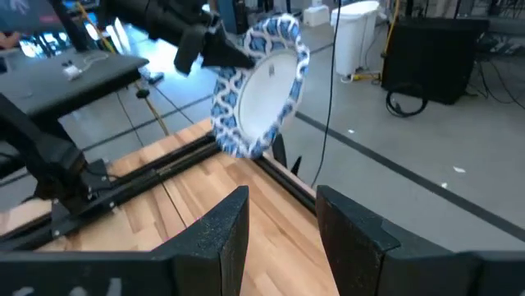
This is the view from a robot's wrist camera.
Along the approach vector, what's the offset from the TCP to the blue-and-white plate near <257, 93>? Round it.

About 0.30m.

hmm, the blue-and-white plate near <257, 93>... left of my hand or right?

Left.

